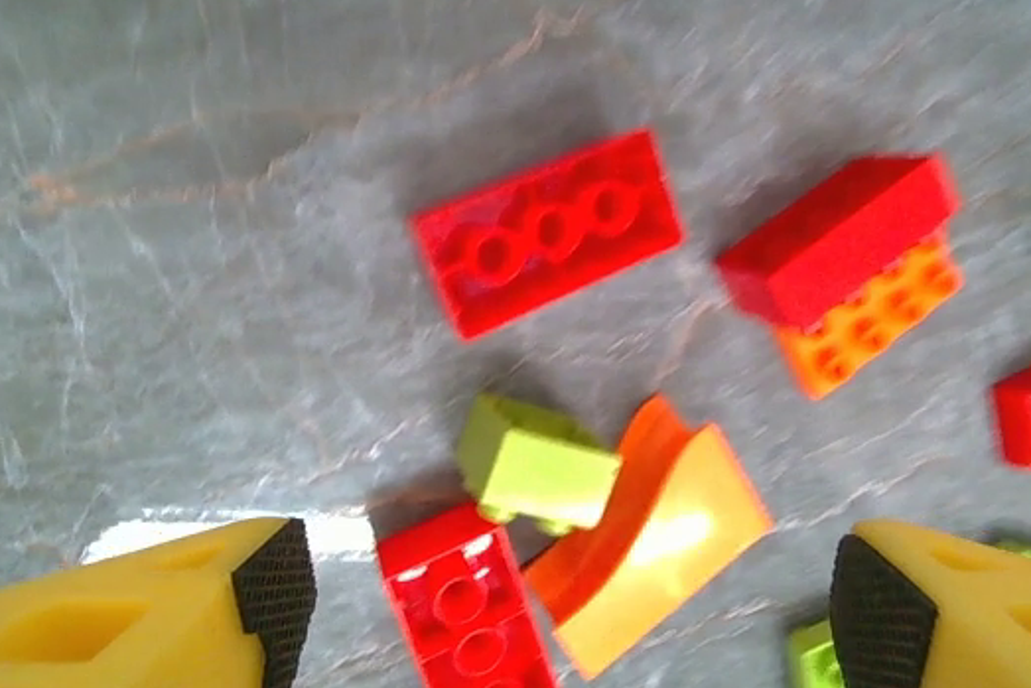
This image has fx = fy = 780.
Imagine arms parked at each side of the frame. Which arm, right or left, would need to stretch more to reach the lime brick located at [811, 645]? left
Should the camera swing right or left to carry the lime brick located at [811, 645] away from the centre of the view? left
